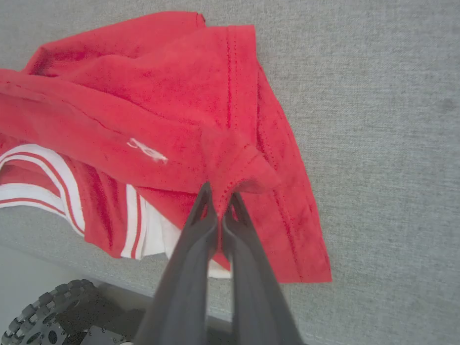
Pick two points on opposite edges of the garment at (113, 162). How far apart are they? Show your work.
Physical size ≈ 16.5 cm
Edge pixels: (101, 248), (135, 19)
Size in pixels = √((135 − 101)² + (248 − 19)²) = 232 px
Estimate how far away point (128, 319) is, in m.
0.469
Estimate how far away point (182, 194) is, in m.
0.142
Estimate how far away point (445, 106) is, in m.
0.118
